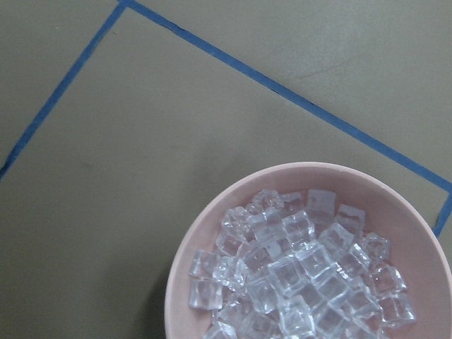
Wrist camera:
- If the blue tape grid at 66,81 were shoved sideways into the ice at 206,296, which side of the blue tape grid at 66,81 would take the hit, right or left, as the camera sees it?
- Right
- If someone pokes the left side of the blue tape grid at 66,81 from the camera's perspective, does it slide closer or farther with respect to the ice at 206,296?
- Closer
